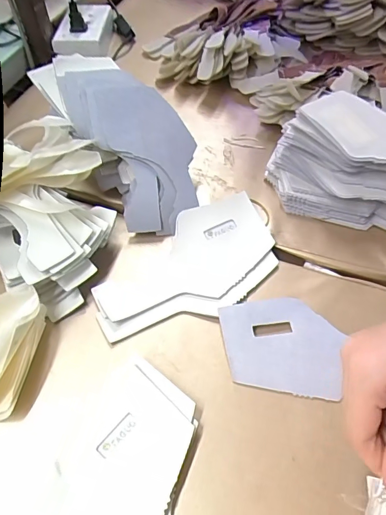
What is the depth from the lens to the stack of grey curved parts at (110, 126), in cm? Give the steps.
Edges: (58, 56), (173, 233)
Real size across the view ≈ 23.7 cm
Apparent size = √((173 - 58)² + (233 - 56)²) = 211 px
Focal length ≈ 410 px
Depth = focal length × real size / apparent size = 410 × 23.7 / 211 = 46.1 cm
